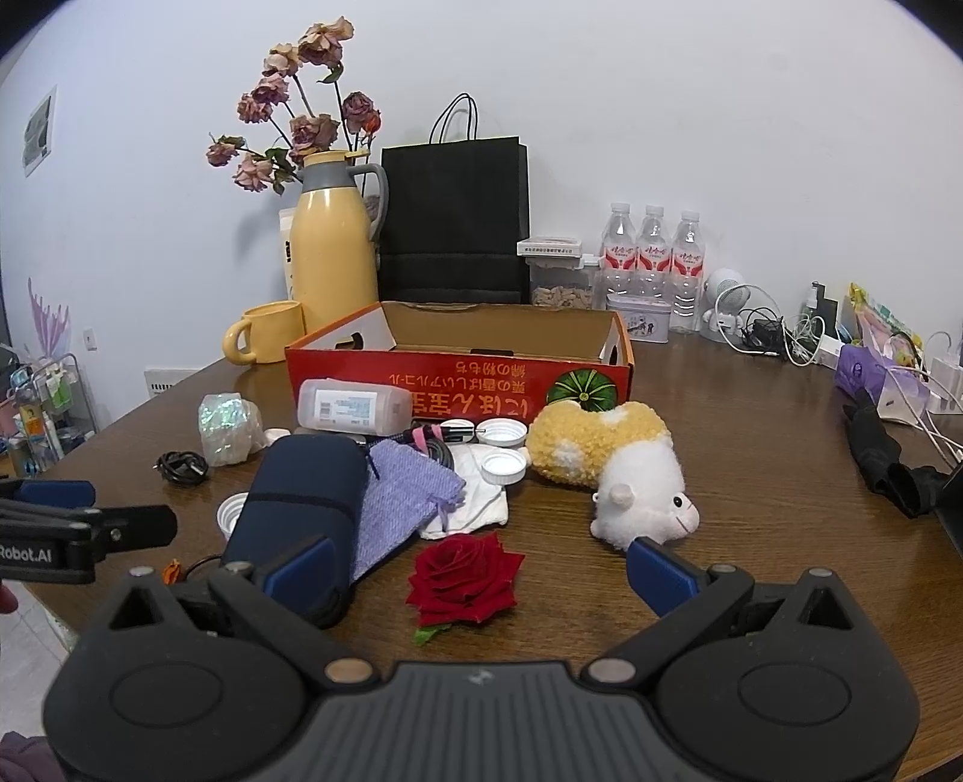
- Planning a pinch grasp on the red rose seen at (x=463, y=579): how wide is it, in millimetres? Tell me briefly.
- About 51mm.
- So which is further, the red rose seen at (x=463, y=579) or the yellow mug seen at (x=269, y=326)? Tell me briefly.
- the yellow mug
- In terms of distance to the camera, which is greater: the white bottle seen at (x=687, y=245) or the red box seen at (x=476, y=362)? Answer in a sentence.
- The white bottle is deeper.
